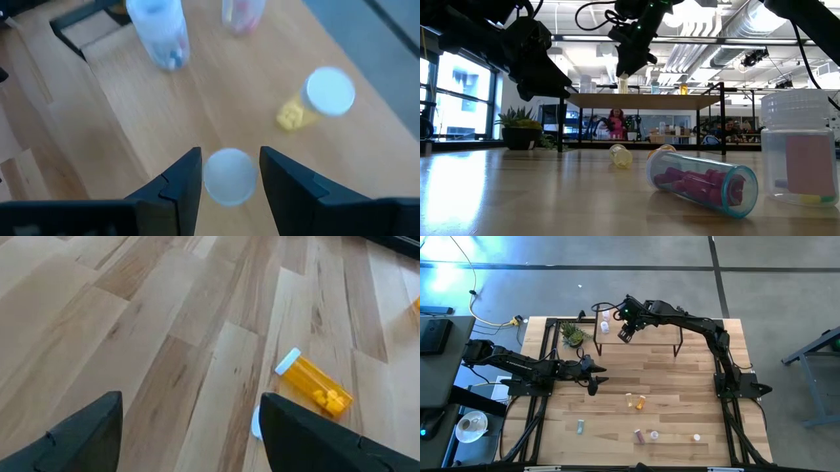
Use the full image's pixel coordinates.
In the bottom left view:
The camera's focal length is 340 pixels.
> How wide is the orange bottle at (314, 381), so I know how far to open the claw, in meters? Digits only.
0.024
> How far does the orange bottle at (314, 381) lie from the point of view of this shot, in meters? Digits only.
0.282
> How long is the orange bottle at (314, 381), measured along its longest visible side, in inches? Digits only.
2.5
